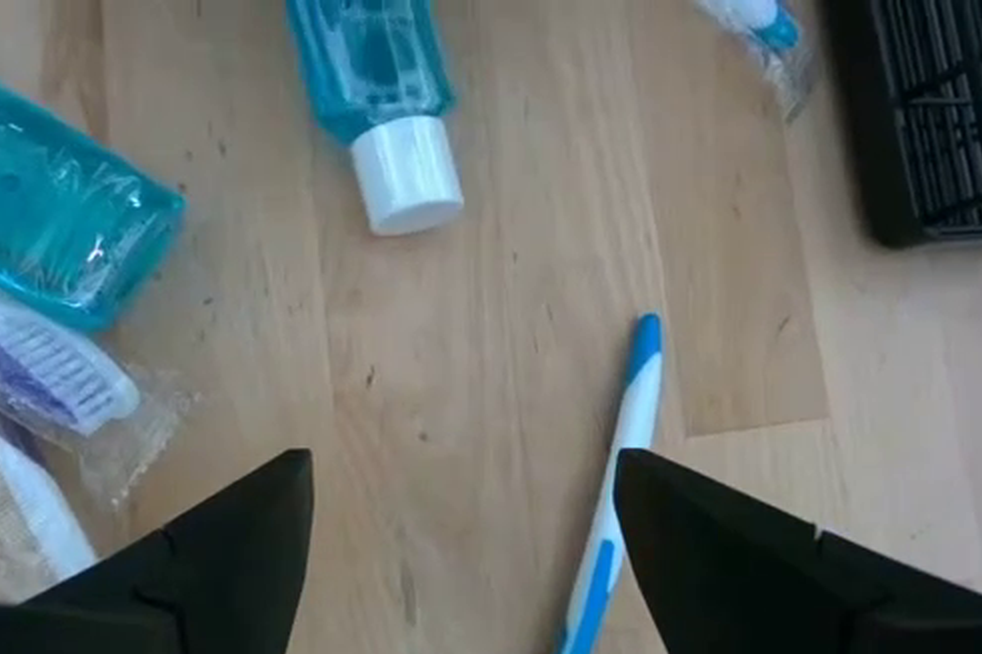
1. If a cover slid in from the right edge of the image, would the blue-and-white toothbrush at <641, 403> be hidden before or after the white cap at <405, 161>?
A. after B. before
B. before
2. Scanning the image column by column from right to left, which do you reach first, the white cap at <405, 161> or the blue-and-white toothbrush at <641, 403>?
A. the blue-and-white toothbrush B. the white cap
A. the blue-and-white toothbrush
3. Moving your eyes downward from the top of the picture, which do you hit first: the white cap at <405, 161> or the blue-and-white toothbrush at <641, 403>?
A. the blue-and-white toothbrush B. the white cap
B. the white cap
